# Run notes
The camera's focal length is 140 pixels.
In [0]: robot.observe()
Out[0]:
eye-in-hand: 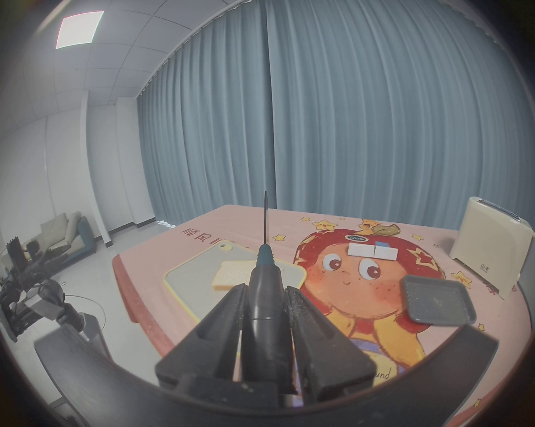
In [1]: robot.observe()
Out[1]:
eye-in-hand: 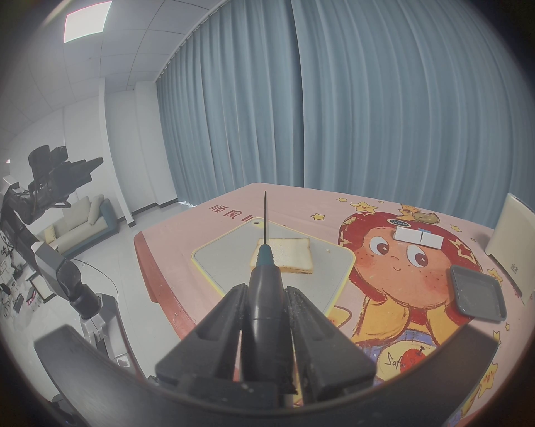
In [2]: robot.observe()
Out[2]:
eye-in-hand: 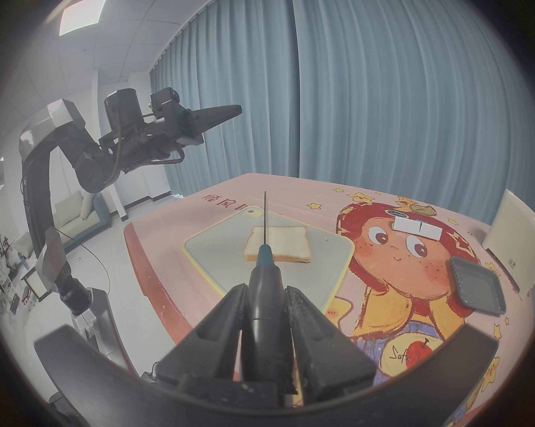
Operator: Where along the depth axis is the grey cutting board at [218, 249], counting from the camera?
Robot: 9 inches from the camera.
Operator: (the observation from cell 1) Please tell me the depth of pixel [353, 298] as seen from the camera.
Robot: About 6 inches.
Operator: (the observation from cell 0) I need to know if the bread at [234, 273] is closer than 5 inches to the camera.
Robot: no
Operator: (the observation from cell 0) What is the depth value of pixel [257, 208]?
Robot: 27 inches or so.
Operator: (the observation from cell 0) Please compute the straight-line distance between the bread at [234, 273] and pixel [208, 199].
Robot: They're about 61 inches apart.
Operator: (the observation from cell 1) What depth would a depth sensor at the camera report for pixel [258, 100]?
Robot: Maybe 41 inches.
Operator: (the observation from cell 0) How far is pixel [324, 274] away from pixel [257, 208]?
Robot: Just about 19 inches.
